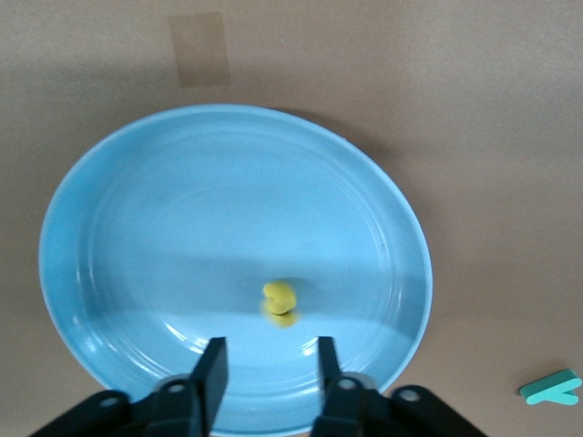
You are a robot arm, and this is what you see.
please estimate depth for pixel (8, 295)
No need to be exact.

Its depth is about 8 inches.

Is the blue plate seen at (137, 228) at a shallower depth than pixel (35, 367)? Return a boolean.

true

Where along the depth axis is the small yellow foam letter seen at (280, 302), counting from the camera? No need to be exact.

It's 8 inches away.

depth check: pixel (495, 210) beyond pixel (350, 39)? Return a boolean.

true

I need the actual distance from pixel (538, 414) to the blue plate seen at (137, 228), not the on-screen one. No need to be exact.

Straight line: 11 inches.

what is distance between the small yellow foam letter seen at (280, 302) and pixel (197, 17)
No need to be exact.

I'd say 6 inches.

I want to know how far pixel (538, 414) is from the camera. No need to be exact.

10 inches.

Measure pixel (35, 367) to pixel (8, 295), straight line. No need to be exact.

About 2 inches apart.

